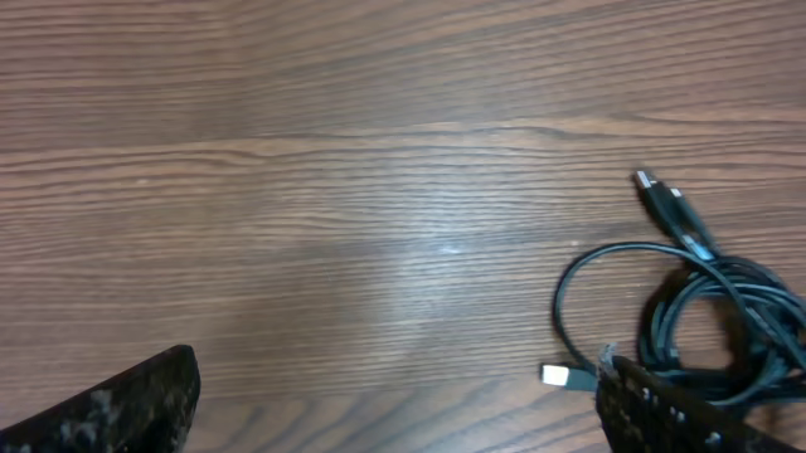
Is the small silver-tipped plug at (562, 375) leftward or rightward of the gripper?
right
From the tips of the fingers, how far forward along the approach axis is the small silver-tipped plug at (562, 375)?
10.8 centimetres
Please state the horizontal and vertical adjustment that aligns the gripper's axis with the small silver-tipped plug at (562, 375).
right: 9.5 centimetres and down: 11.4 centimetres
